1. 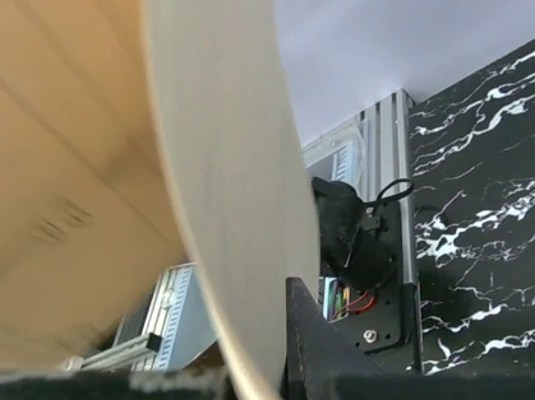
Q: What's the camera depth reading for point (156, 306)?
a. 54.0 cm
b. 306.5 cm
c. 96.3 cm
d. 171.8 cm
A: c
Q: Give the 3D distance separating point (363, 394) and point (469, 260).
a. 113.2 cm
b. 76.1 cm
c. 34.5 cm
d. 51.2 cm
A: d
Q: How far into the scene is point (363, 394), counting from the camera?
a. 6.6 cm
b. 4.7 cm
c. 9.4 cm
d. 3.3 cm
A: d
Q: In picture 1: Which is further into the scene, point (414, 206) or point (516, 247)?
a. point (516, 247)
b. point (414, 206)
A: b
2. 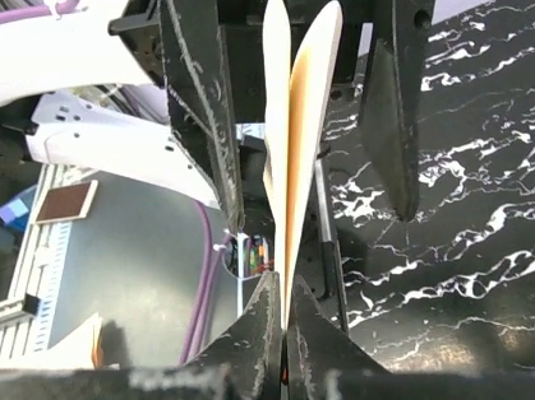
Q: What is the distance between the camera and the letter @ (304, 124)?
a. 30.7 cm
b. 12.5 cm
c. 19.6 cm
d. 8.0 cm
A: b
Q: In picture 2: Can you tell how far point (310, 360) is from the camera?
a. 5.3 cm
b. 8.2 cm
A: b
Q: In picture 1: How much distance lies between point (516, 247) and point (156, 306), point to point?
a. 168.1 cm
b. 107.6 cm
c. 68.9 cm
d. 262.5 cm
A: c
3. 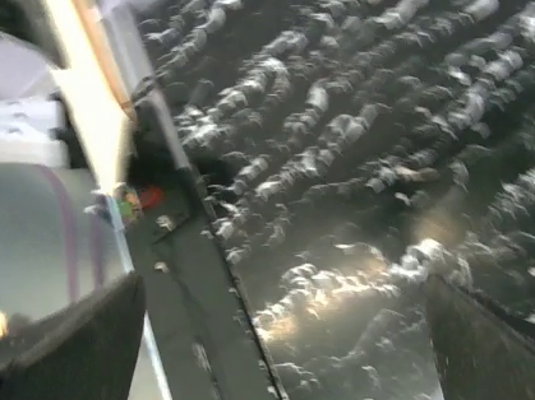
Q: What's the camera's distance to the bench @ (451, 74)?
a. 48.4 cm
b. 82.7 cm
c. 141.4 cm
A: a
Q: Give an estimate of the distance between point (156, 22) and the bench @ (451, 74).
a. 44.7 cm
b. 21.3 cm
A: a
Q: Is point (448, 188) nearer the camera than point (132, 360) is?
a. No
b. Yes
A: a
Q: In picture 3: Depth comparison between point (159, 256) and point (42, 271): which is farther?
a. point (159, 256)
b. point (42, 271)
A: b
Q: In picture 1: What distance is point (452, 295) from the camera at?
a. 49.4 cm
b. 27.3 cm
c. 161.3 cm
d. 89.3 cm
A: a
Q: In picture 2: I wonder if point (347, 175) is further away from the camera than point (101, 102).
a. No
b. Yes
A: a
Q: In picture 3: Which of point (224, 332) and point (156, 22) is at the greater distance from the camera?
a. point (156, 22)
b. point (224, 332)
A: a
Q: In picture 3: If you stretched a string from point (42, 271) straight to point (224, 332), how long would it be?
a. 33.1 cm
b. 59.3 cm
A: a
